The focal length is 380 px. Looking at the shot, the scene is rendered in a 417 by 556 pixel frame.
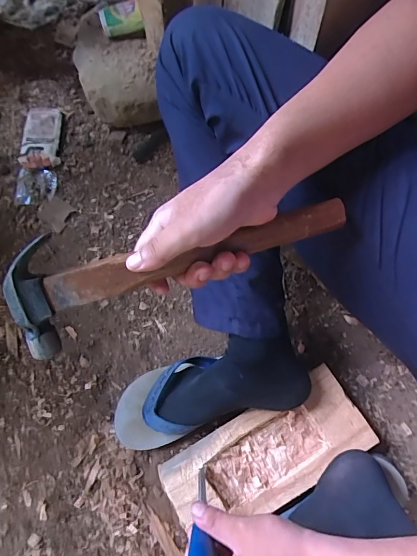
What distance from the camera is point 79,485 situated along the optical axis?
1.743 feet

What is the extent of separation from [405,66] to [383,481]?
40.6 centimetres

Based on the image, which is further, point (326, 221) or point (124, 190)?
point (124, 190)

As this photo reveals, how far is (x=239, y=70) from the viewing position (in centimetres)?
33.9

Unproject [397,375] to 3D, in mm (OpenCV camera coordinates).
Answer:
(263, 136, 522)

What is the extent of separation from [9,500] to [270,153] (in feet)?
1.886

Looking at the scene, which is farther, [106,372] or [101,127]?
[101,127]

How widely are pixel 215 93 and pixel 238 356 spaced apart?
286 millimetres

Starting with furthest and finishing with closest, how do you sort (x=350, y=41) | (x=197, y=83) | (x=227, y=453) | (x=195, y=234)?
(x=227, y=453)
(x=197, y=83)
(x=350, y=41)
(x=195, y=234)

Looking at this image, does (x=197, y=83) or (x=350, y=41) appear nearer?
(x=350, y=41)

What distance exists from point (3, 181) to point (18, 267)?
501 millimetres

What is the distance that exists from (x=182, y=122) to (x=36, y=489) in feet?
1.736

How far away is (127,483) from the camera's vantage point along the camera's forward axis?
526mm

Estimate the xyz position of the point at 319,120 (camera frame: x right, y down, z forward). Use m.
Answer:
(0.083, -0.118, 0.282)

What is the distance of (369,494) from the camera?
1.319 feet

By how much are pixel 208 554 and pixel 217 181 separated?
1.010 ft

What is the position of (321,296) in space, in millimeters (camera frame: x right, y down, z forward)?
(171, 28, 569)

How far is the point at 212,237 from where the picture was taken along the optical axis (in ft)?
0.889

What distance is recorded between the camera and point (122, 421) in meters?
0.524

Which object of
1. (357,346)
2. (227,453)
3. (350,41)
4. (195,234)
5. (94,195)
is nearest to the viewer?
(195,234)

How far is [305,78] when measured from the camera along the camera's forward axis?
1.205ft

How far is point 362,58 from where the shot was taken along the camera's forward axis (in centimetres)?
29.0

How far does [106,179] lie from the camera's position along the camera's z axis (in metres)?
0.682
